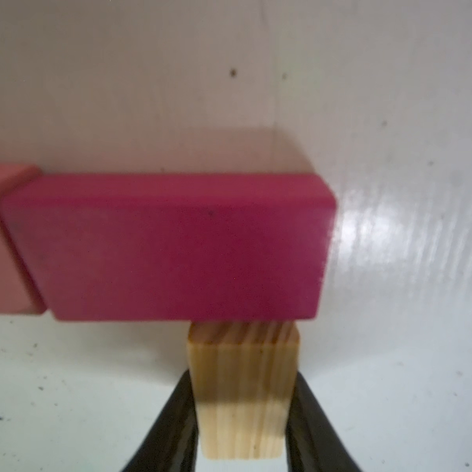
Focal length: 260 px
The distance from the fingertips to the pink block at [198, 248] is 67 mm.
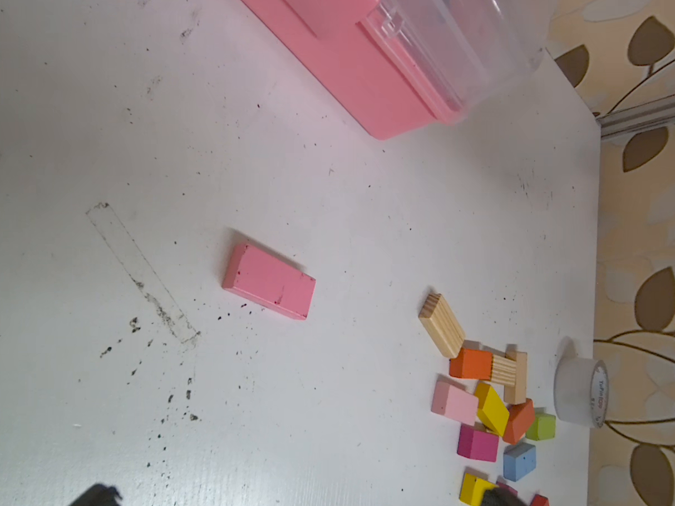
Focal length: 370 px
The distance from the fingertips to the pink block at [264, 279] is 153 mm.
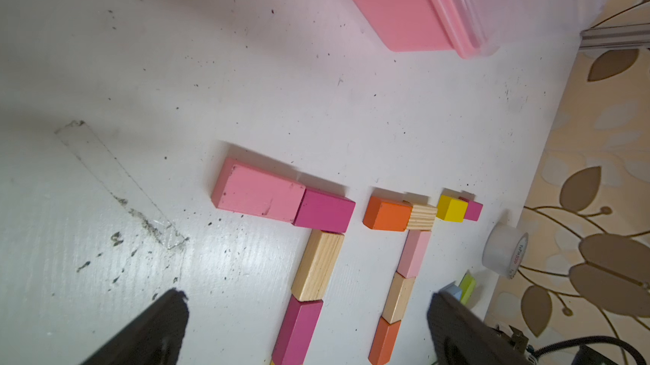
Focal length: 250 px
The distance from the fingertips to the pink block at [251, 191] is 85 mm.
